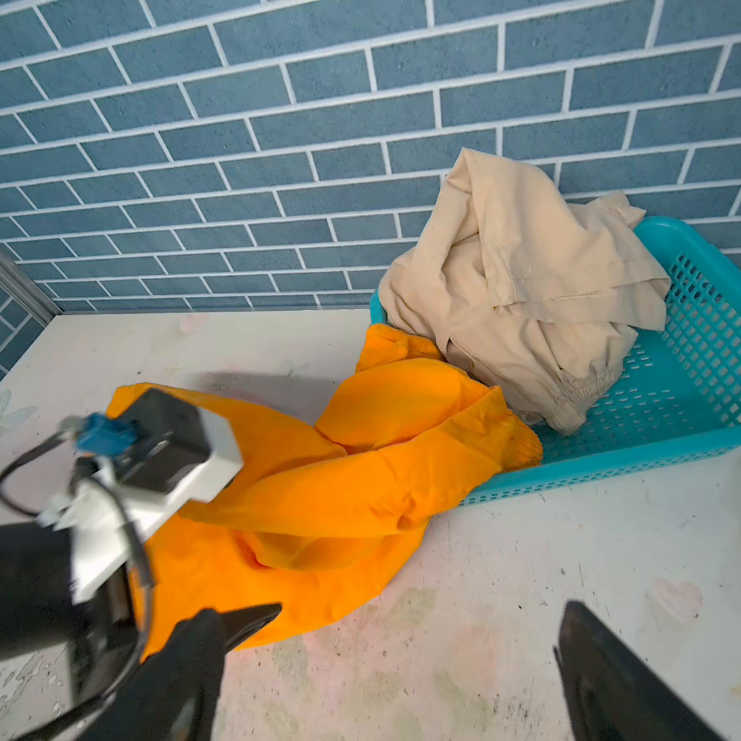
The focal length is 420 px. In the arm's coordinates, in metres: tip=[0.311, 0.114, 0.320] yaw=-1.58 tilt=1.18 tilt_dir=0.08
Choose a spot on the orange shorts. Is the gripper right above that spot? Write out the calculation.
Orange shorts: at (358, 486)
Going straight down, the gripper lands at: (458, 720)
Gap right in the image: about -0.047 m
Gap up in the image: about 0.115 m
Image right, in the arm's axes = (cos(yaw), sin(yaw)) = (cos(-1.58), sin(-1.58)) = (-0.009, -1.000)
Image up, in the arm's axes = (-sin(yaw), cos(yaw)) = (1.000, -0.009)
Move = gap right * image right + gap up * image up = -0.047 * (-0.009, -1.000) + 0.115 * (1.000, -0.009) = (0.115, 0.046) m
New position = tip + move = (0.311, 0.114) + (0.115, 0.046) = (0.426, 0.160) m
Distance to move = sqrt(0.115^2 + 0.046^2) = 0.124 m
Lined up (within 0.02 m)? 0.124 >= 0.02, so no
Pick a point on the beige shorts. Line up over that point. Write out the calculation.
Beige shorts: at (517, 289)
Going straight down, the gripper lands at: (458, 720)
Gap right in the image: about 0.096 m
Gap up in the image: about 0.280 m
Image right, in the arm's axes = (cos(yaw), sin(yaw)) = (cos(-1.58), sin(-1.58)) = (-0.009, -1.000)
Image up, in the arm's axes = (-sin(yaw), cos(yaw)) = (1.000, -0.009)
Move = gap right * image right + gap up * image up = 0.096 * (-0.009, -1.000) + 0.280 * (1.000, -0.009) = (0.279, -0.099) m
New position = tip + move = (0.311, 0.114) + (0.279, -0.099) = (0.590, 0.015) m
Distance to move = sqrt(0.279^2 + (-0.099)^2) = 0.296 m
Already lined up (within 0.02 m)? 0.296 >= 0.02, so no
